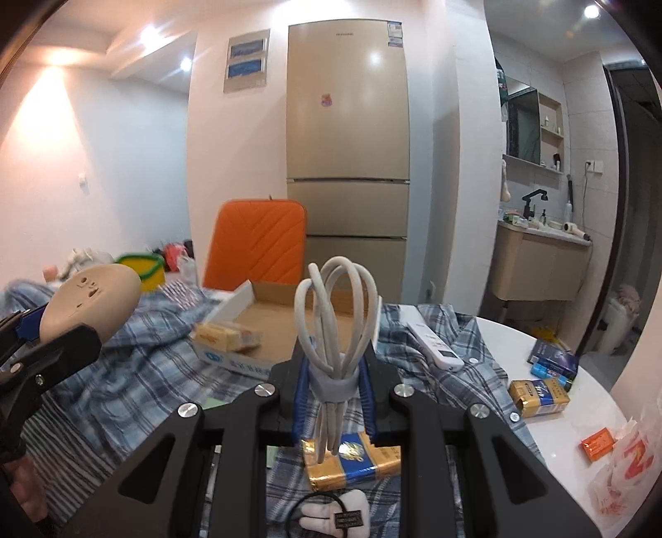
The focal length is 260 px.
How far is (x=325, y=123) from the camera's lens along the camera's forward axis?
0.923 metres

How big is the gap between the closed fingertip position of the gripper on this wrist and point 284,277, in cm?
54.7

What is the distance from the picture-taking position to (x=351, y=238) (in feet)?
3.597

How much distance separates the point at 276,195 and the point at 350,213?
0.724 meters

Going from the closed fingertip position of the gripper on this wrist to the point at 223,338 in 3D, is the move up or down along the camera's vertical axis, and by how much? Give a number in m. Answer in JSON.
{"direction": "down", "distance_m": 0.038}

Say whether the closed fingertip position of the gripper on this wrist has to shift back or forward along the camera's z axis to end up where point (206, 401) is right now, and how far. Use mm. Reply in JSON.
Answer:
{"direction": "forward", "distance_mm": 118}

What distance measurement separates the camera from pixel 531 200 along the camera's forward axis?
1288 mm

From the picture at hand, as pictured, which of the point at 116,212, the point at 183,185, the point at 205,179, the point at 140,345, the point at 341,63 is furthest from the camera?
the point at 183,185

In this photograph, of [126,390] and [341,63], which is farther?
[341,63]

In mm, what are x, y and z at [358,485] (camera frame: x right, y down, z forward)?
(24, 172, 157)

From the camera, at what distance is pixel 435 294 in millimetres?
1373

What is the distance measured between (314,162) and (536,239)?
1.191 m

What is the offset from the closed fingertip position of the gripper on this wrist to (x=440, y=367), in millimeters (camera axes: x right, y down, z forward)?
(134, 74, 147)

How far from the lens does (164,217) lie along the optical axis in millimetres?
2773

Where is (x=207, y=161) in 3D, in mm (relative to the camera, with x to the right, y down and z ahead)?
(-864, -815, 1517)

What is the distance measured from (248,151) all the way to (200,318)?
4.671ft

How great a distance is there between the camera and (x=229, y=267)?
75.0 centimetres

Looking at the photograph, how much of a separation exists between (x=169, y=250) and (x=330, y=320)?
10.240 feet

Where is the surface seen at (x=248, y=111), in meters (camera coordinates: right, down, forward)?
(-0.545, -1.101, 1.365)

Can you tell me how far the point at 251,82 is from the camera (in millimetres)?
1280

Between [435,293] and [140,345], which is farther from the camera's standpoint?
[435,293]

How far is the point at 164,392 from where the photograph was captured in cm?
24.9

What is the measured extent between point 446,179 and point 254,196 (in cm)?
119.4

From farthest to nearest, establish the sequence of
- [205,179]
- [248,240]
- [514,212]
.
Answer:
[205,179] → [514,212] → [248,240]

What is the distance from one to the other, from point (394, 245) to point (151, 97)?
10.923ft

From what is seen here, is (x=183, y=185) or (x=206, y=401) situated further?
(x=183, y=185)

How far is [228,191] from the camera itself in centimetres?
159.1
